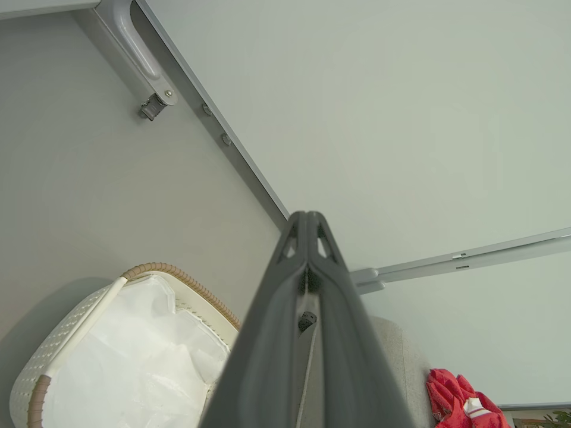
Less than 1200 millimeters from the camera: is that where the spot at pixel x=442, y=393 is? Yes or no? yes
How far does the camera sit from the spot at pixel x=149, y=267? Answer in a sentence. The camera is separated from the spot at pixel x=149, y=267 by 378 millimeters.
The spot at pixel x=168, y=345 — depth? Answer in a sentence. The range from the camera to the spot at pixel x=168, y=345 is 480 millimeters.
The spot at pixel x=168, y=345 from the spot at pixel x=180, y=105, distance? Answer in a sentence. Taking depth into account, the spot at pixel x=168, y=345 and the spot at pixel x=180, y=105 are 540 millimeters apart.
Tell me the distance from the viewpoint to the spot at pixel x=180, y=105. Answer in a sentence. The distance from the camera to the spot at pixel x=180, y=105 is 714 millimeters.
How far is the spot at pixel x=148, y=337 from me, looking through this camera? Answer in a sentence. The camera sees the spot at pixel x=148, y=337 at a depth of 457 millimeters.
